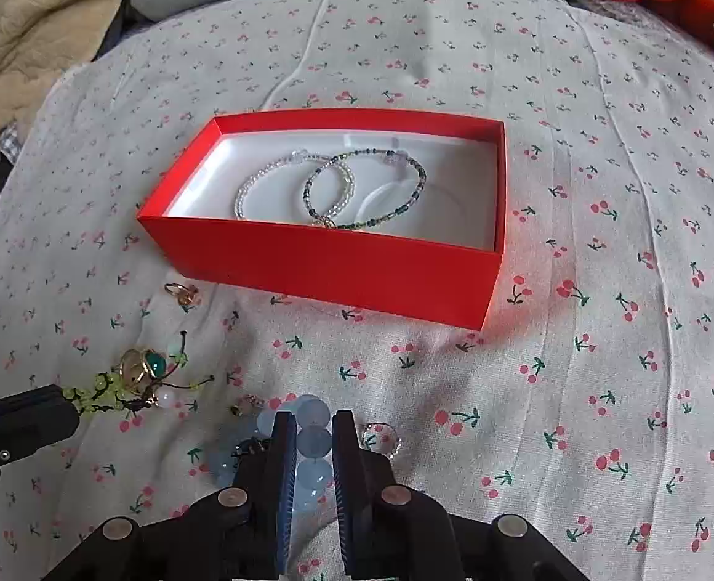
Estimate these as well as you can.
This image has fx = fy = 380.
Q: Is the point at <255, 329> more than 16 inches from where the picture was taken?
A: no
Q: Say the depth of the point at <413, 283>. In inches, please. Digits only.
A: 6
Q: Distance of the point at <207, 312> from the lens (inches)? Digits only.
A: 8
Q: Quick one: depth of the point at <271, 517> (inches)? Digits only.
A: 3
Q: Please identify which of the point at <582, 291> and the point at <221, 96> is nearest the camera.
A: point at <582, 291>
